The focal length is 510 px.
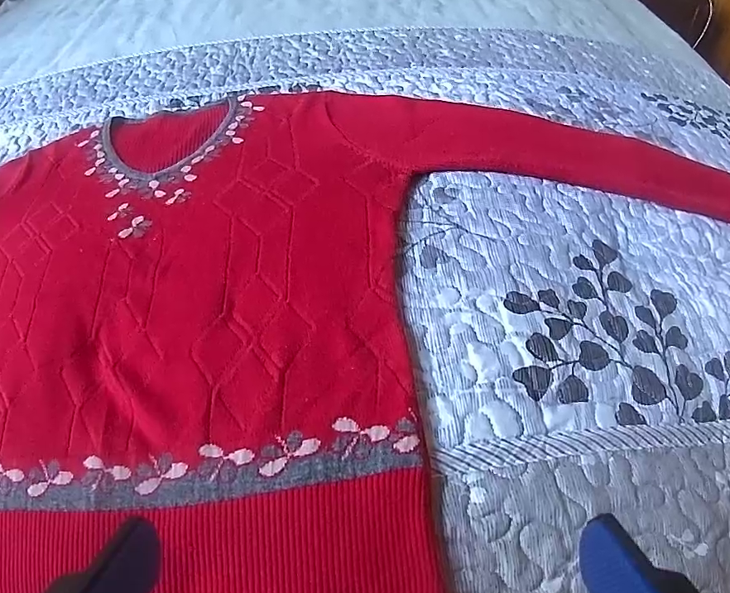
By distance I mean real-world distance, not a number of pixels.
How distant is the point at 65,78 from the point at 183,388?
0.67m

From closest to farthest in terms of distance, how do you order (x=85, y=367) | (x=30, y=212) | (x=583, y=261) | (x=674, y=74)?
(x=85, y=367) < (x=583, y=261) < (x=30, y=212) < (x=674, y=74)

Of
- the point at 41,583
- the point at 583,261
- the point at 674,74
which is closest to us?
the point at 41,583

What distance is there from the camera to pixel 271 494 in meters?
0.26

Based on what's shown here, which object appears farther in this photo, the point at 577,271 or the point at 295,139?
the point at 295,139

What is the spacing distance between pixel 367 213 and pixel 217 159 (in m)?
0.18

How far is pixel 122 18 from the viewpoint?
83.2 cm

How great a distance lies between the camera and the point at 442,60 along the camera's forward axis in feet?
2.06

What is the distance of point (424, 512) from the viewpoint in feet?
0.84

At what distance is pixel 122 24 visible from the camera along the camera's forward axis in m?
0.81

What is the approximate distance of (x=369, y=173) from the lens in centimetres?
45.7

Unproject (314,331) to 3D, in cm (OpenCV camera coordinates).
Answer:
(-3.3, 2.3, 33.6)

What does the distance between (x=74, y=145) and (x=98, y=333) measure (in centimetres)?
33.0

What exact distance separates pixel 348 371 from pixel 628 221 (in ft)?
0.96

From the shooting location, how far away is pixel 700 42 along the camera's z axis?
153.2cm

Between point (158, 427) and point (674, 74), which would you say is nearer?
point (158, 427)

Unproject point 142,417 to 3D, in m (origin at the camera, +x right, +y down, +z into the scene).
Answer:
(-0.142, 0.073, 0.297)

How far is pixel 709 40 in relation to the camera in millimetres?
1535

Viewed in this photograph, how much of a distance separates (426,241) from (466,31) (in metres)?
0.48

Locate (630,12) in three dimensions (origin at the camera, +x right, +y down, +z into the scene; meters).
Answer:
(0.560, -0.648, 0.881)

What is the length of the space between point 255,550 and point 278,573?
0.02 meters

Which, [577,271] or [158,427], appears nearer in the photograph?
[158,427]

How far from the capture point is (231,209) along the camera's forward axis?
43.2 centimetres
